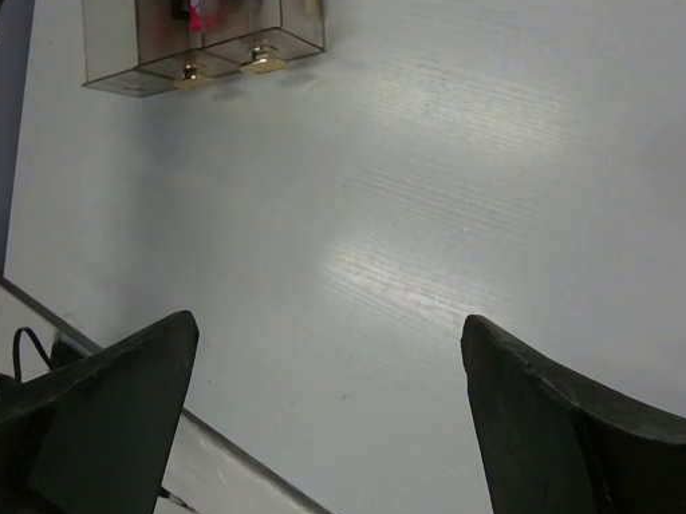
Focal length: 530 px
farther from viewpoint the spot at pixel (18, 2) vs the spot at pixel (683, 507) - The spot at pixel (18, 2).
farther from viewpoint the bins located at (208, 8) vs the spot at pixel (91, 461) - The bins located at (208, 8).
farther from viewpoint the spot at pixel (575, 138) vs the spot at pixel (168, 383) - The spot at pixel (575, 138).
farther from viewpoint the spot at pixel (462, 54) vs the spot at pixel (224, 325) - The spot at pixel (224, 325).
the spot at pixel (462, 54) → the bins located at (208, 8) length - 23.1 cm.
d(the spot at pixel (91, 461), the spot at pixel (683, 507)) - 8.7 cm.
